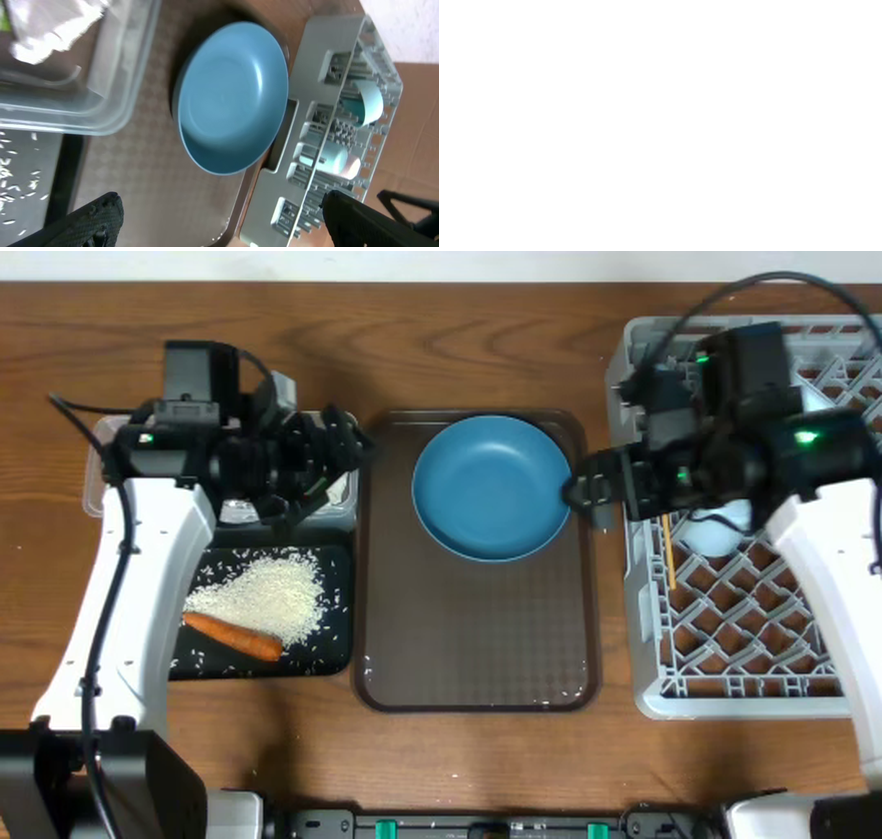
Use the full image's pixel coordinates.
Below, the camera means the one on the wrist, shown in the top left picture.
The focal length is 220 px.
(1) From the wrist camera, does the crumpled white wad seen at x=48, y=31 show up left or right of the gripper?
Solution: Left
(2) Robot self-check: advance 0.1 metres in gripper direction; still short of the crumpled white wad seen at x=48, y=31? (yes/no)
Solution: No
